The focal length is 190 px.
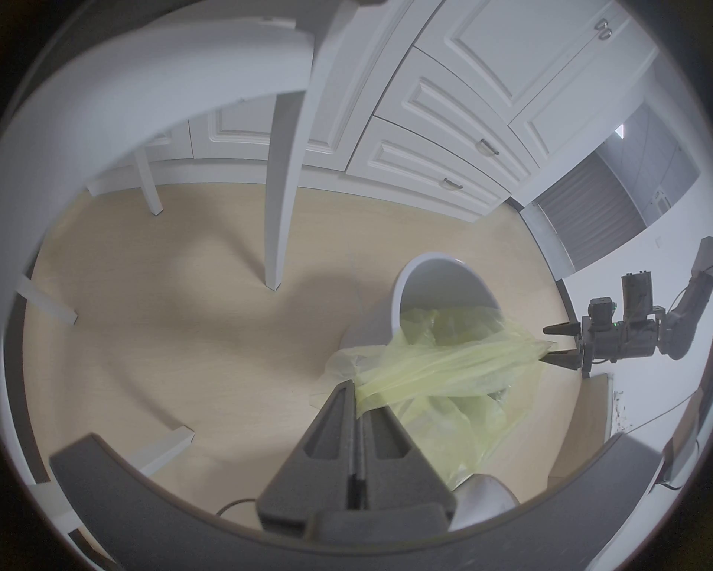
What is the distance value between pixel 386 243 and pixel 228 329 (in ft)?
1.538

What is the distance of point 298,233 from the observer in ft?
1.514

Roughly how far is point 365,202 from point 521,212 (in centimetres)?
261.0

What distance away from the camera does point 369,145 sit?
43.3cm

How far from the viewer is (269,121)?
1.039ft

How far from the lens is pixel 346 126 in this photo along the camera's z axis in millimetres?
374

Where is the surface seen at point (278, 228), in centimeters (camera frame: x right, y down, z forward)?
(-9.6, -7.1, 22.2)

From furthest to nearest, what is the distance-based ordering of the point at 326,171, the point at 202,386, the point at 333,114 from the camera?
the point at 326,171 → the point at 333,114 → the point at 202,386

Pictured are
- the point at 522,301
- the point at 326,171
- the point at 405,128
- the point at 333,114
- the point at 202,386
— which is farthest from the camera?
the point at 522,301

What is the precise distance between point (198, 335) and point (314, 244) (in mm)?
325

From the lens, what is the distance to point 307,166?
46.4 cm

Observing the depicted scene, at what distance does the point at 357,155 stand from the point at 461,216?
2.152 feet

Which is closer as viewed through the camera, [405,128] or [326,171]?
[405,128]

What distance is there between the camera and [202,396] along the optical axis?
246mm

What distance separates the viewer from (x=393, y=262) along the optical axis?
55.2 centimetres

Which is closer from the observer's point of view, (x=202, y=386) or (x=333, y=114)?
(x=202, y=386)

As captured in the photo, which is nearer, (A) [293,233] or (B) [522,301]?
(A) [293,233]

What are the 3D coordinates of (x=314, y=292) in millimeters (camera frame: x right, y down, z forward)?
(-92, 13, 416)

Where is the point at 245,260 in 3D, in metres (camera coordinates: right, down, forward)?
(-0.241, -0.055, 0.380)

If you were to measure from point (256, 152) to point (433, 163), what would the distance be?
1.671 feet

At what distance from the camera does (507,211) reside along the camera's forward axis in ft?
5.001

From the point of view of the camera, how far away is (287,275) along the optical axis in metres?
0.407

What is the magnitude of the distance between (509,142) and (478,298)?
612 mm
